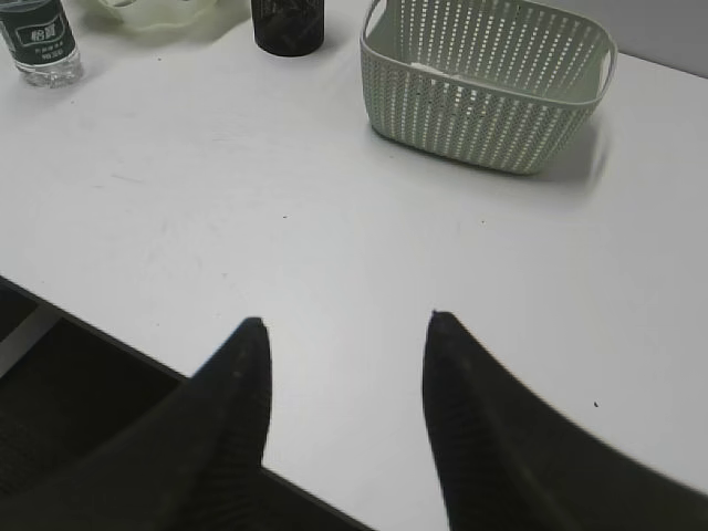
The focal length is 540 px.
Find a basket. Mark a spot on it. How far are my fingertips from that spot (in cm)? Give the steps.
Where the fingertips would meet: pixel (351, 359), depth: about 12.1 cm
Basket: pixel (495, 94), depth: about 41.9 cm
Forward = object depth - fingertip depth = 41.9 - 12.1 = 29.8 cm
Right of the fingertips: about 10.7 cm
Down from the fingertips: about -14.1 cm
Straight-line distance = sqrt(forward^2 + right^2 + down^2) = sqrt(29.8^2 + 10.7^2 + (-14.1)^2) = 34.7 cm
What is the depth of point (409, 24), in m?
0.541
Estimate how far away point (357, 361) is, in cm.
36.9
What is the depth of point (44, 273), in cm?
40.1
